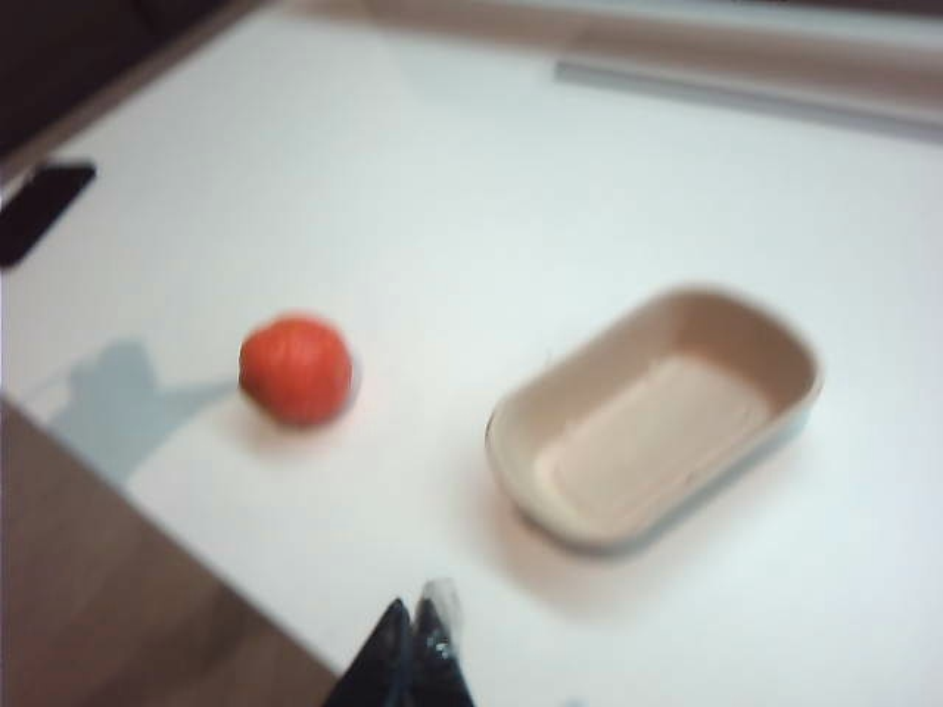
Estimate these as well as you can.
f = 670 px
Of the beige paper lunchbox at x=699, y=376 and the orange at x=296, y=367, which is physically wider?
the beige paper lunchbox
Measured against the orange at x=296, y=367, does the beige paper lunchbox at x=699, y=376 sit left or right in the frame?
right
